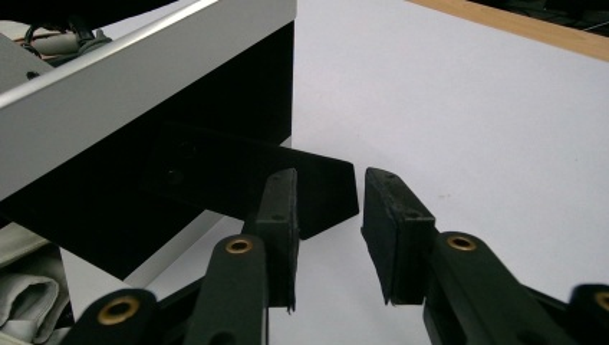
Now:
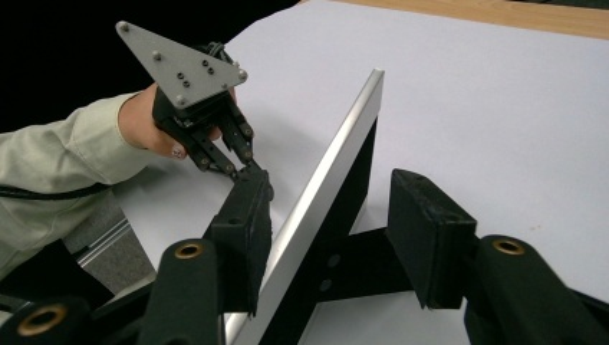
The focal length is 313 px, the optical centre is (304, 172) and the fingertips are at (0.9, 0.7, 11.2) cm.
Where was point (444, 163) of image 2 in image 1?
[377, 127]
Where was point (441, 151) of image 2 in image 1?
[376, 116]
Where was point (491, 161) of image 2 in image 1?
[421, 132]
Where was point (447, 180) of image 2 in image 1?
[374, 143]
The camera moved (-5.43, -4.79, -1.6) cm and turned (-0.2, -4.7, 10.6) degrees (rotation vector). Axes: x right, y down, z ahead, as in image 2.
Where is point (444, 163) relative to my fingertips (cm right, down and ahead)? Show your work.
Match in image 1: (377, 127)
Lens distortion: small
Without the rotation = (377, 127) rotated by (0.2, 4.7, -10.6) degrees = (395, 110)
Disparity in y = 110 - 163 = -53 px
Pixels from centre = 110 - 172 = -62 px
Depth = (focal length · move down - pixels from centre · move ahead) / disparity = (313 · (-4.79) - (-62) · (-1.6)) / (-53) = (-1499.27 - 99.2) / (-53) = -1598.47 / (-53) = 30.2 cm
Right of the camera = (x - centre x) · depth / focal length = (444 - 304) · 30.2 / 313 = 13.5 cm
Down from the camera = (y - centre y) · depth / focal length = (163 - 172) · 30.2 / 313 = -0.9 cm
Offset = (right, down, depth) - fingertips = (13.5, -0.9, 30.2) - (0.9, 0.7, 11.2) = (12.6, -1.6, 19.0) cm
Is that point where the fingertips would close? no
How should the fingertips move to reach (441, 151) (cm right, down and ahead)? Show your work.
Match in image 1: (376, 116)
Lens distortion: small
Without the rotation = (376, 116) rotated by (0.2, 4.7, -10.6) degrees = (392, 99)
Disparity in y = 99 - 151 = -52 px
Pixels from centre = 99 - 172 = -73 px
Depth = (focal length · move down - pixels from centre · move ahead) / disparity = (313 · (-4.79) - (-73) · (-1.6)) / (-52) = (-1499.27 - 116.8) / (-52) = -1616.07 / (-52) = 31.1 cm
Right of the camera = (x - centre x) · depth / focal length = (441 - 304) · 31.1 / 313 = 13.6 cm
Down from the camera = (y - centre y) · depth / focal length = (151 - 172) · 31.1 / 313 = -2.1 cm
Offset = (right, down, depth) - fingertips = (13.6, -2.1, 31.1) - (0.9, 0.7, 11.2) = (12.7, -2.8, 19.9) cm
Is that point where the fingertips would close? no
